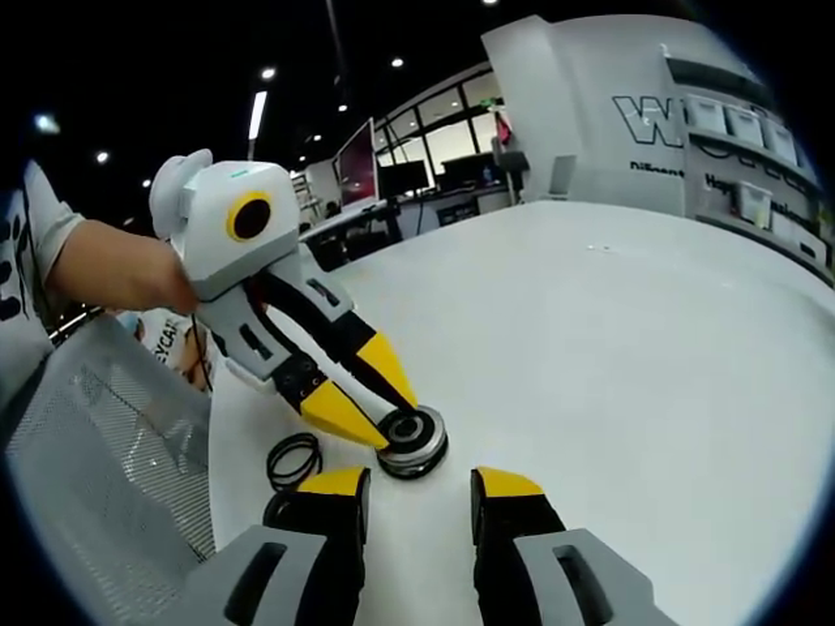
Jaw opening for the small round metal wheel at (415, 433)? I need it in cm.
Maybe 3.3 cm.
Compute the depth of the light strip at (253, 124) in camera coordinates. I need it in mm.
The depth is 2143 mm.
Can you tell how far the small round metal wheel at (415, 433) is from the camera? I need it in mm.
I'd say 143 mm.
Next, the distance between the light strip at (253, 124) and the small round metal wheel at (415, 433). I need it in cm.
roughly 378.3 cm
